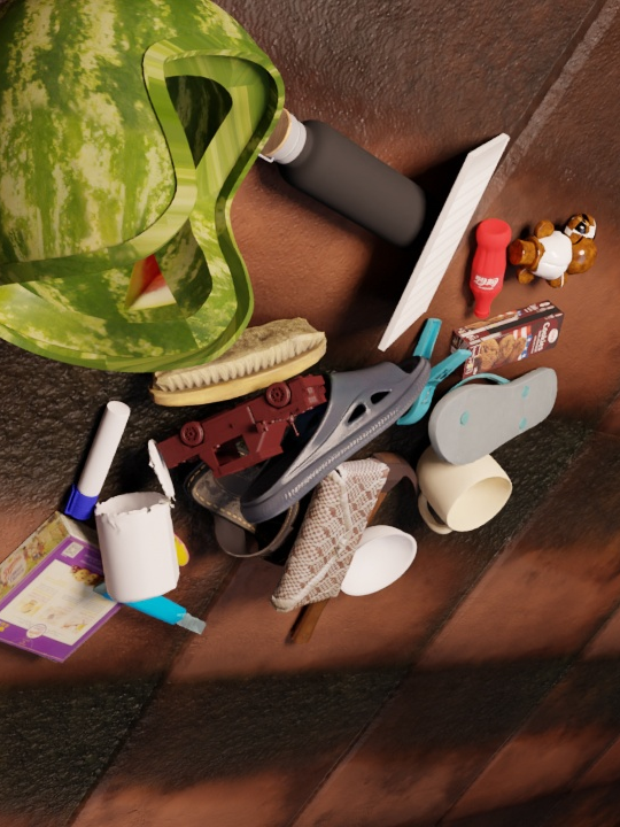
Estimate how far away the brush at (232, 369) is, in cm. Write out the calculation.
Opposite edges: (153, 399), (323, 332)
Real size across the line of sight ≈ 17.8 cm
Size in the image = √((323 - 153)² + (399 - 332)²) = 183 px
Focal length ≈ 1050 px
Distance = focal length · real size / size in the image = 1050 · 17.8 / 183 = 102.1 cm
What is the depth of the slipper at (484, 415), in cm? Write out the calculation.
Opposite edges: (431, 445), (554, 369)
Real size across the line of sight ≈ 17.8 cm
Size in the image = √((554 - 431)² + (445 - 369)²) = 145 px
Distance = focal length · real size / size in the image = 1050 · 17.8 / 145 = 128.9 cm
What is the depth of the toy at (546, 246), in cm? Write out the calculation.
Opposite edges: (507, 251), (596, 251)
Real size across the line of sight ≈ 9.9 cm
Size in the image = 596 - 507 = 89 px
Distance = focal length · real size / size in the image = 1050 · 9.9 / 89 = 116.8 cm
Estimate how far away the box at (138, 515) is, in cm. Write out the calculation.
Opposite edges: (149, 440), (162, 595)
Real size across the line of sight ≈ 15.8 cm
Size in the image = √((162 - 149)² + (595 - 440)²) = 156 px
Distance = focal length · real size / size in the image = 1050 · 15.8 / 156 = 106.3 cm
